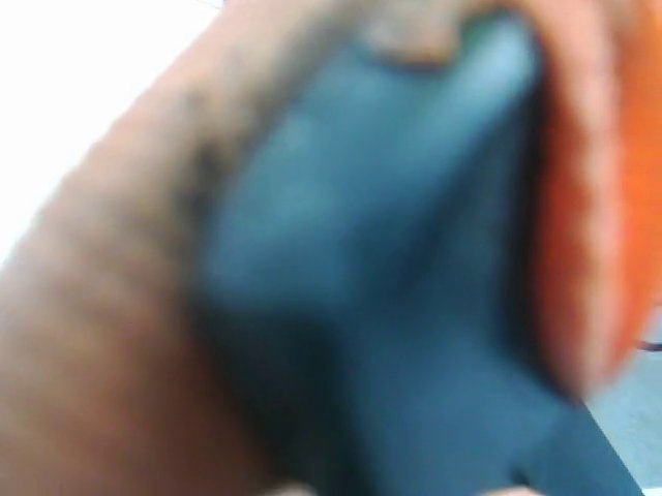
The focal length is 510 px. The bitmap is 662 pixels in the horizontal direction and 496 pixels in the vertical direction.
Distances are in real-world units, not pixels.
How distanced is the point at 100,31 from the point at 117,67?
0.153 feet

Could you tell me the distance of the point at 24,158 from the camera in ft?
1.072

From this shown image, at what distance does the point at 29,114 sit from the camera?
1.148 feet

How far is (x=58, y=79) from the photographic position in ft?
1.250

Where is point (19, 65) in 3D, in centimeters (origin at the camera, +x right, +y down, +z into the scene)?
(-22.5, -11.6, 37.5)

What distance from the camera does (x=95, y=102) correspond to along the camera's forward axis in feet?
1.247

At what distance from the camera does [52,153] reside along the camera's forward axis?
33.7cm

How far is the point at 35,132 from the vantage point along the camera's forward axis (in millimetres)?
342

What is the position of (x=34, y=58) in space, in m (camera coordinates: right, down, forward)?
(-0.220, -0.125, 0.385)

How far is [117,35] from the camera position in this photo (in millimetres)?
438

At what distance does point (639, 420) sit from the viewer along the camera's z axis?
1.274m

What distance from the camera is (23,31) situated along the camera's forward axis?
0.397 meters

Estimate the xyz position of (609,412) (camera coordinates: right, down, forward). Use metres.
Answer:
(0.680, 0.456, 1.247)
